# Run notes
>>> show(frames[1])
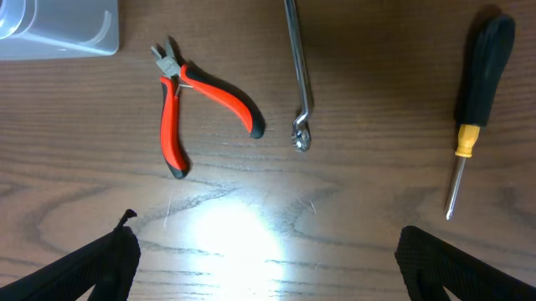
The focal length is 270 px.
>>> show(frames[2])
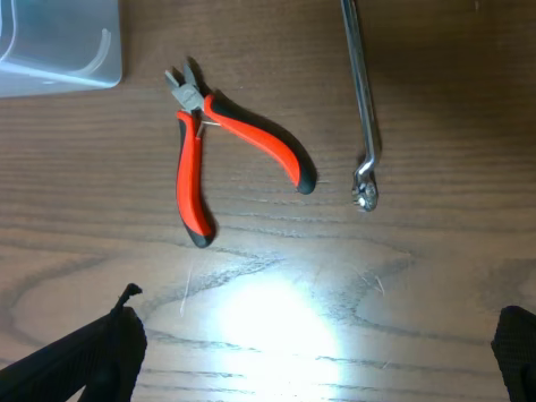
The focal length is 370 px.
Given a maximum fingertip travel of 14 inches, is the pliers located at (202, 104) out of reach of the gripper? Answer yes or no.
No.
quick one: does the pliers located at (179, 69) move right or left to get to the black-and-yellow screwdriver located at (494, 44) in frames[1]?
Right.
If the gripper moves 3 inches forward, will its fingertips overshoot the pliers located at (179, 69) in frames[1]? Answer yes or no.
No.
